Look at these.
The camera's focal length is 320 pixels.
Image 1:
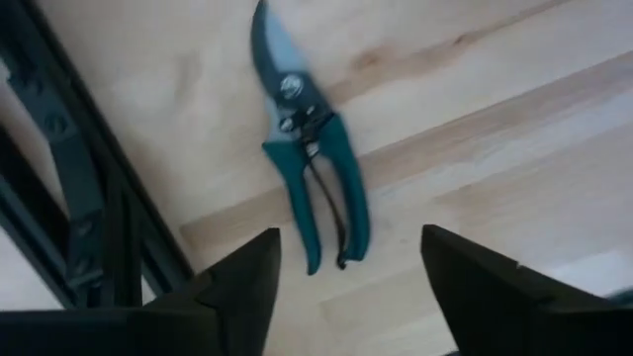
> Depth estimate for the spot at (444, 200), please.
Around 21.9 centimetres.
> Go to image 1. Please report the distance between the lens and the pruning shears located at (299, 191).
About 20.6 centimetres from the camera.
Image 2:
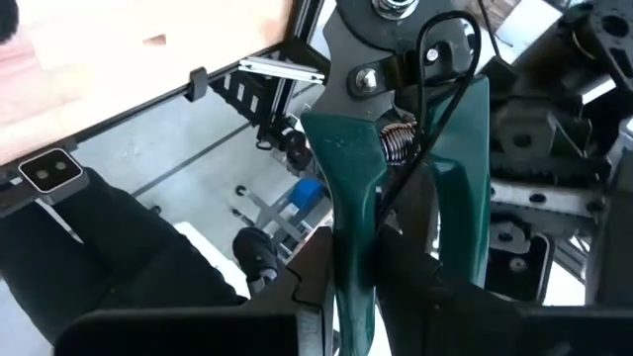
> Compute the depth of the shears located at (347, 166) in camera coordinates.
I'd estimate 9.3 centimetres.
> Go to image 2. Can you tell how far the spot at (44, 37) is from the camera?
27.6 centimetres, roughly.
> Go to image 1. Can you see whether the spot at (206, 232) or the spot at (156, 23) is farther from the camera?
It would be the spot at (206, 232).
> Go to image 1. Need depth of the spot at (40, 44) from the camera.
Looks like 16.1 centimetres.
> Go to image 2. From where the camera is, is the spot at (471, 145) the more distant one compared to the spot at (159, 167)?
No.
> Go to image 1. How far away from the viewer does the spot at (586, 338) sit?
Somewhere near 4.7 centimetres.
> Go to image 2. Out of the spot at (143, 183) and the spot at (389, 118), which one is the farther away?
Farther: the spot at (143, 183)
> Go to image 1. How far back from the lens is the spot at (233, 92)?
Its depth is about 18.9 centimetres.
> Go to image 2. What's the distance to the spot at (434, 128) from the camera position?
That's 10.5 centimetres.
